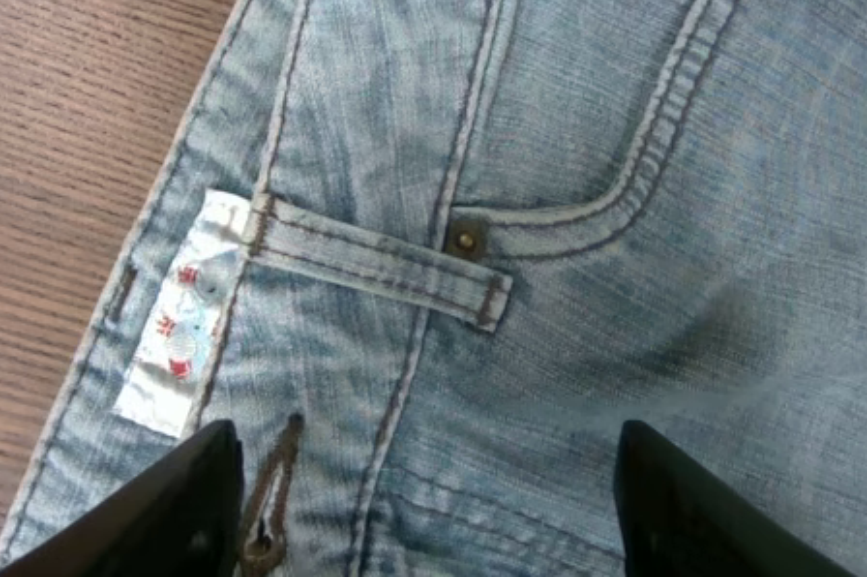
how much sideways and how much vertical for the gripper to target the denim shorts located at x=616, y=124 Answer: right: 4.4 cm / up: 2.9 cm
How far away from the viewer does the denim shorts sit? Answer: 14.9 cm
